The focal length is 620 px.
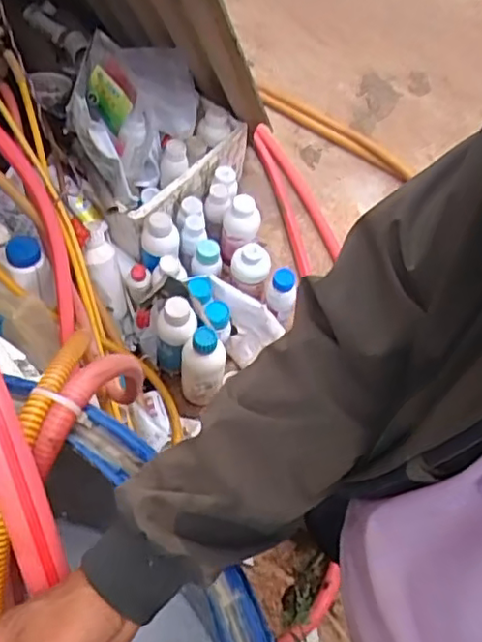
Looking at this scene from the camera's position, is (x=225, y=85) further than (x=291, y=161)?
No

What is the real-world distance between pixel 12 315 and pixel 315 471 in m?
0.911

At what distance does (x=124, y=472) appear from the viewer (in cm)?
50.0

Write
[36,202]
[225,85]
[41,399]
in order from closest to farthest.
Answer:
1. [41,399]
2. [36,202]
3. [225,85]

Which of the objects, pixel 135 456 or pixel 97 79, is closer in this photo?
pixel 135 456

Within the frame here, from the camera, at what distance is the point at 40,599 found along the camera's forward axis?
392 mm

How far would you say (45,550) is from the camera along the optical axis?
462 millimetres

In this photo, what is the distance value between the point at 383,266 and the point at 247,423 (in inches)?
4.93

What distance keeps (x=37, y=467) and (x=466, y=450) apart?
13.01 inches

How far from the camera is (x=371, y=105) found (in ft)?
6.173

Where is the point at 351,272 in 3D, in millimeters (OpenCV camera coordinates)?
(67, -30, 378)

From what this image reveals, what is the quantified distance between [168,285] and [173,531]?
943 mm

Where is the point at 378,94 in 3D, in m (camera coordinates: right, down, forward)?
(0.427, -0.703, 1.902)

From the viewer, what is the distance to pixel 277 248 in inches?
64.52

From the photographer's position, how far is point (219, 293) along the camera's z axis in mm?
1349

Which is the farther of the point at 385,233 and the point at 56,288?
the point at 56,288

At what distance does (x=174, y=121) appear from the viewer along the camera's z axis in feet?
4.700

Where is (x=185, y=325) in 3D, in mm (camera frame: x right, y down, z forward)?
(-114, 9, 1257)

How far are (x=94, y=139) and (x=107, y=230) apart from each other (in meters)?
0.231

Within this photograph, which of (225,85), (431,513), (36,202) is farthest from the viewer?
(225,85)

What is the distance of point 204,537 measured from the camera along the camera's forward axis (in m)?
0.401

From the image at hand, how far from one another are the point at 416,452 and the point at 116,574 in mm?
201

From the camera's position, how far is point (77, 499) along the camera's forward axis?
79.1cm
